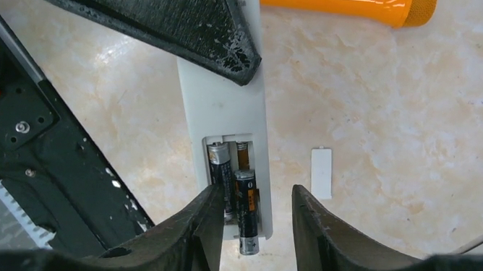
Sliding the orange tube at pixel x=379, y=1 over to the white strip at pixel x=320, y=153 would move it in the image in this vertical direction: down.
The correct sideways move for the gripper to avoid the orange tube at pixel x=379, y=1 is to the left.
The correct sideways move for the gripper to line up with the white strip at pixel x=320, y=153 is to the right.
